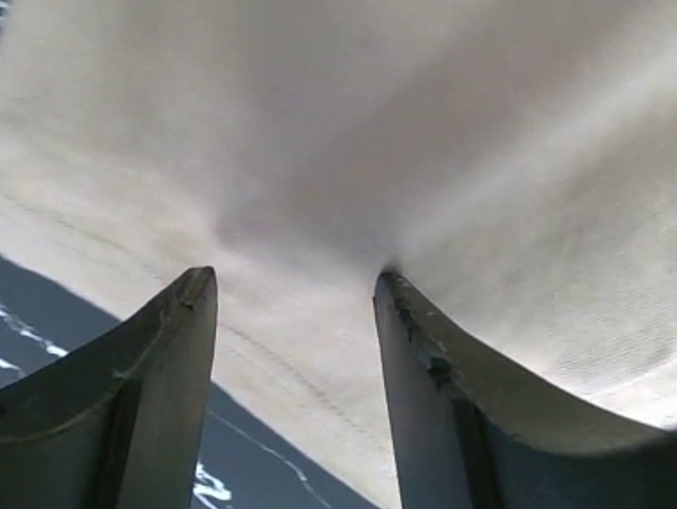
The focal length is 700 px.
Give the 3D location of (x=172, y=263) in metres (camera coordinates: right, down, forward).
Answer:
(-0.043, 0.002, 0.179)

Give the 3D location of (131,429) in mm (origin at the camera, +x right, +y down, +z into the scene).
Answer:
(-25, 21, 83)

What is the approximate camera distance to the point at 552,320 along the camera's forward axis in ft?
0.471

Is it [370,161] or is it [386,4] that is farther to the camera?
[370,161]

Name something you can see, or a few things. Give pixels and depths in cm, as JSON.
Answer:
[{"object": "tan cloth", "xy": [445, 33], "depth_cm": 11.1}]

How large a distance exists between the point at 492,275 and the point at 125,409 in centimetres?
8.3

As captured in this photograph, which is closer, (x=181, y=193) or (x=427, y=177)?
(x=427, y=177)

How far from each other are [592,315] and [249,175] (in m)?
0.075

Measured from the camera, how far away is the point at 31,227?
193 millimetres

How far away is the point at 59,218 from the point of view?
0.185 meters

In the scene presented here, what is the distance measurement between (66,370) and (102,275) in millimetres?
110

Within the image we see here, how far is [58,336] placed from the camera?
0.230 m

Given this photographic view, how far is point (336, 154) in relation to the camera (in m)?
0.136

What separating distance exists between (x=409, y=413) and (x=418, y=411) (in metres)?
0.010

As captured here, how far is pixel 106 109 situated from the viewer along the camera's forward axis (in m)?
0.151

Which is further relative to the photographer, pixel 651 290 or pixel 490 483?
pixel 651 290

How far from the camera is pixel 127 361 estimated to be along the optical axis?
0.093 m

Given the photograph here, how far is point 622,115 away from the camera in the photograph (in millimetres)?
110
